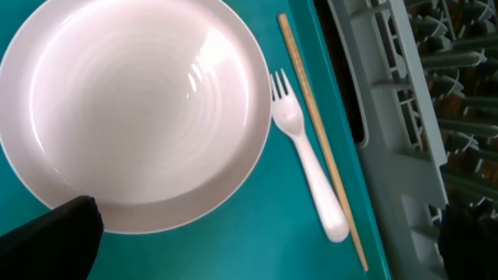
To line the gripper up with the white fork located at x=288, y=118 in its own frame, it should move 15 mm to the right and 77 mm down.
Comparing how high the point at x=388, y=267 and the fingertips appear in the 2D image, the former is lower.
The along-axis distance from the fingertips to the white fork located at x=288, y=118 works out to 182 mm.
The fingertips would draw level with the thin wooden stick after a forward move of 217 mm.
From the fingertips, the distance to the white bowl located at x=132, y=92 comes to 201 mm.
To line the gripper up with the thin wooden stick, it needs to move 11 mm to the right.
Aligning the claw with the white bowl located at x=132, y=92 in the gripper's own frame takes 103 mm to the left and 46 mm down.
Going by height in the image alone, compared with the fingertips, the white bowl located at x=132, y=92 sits higher.
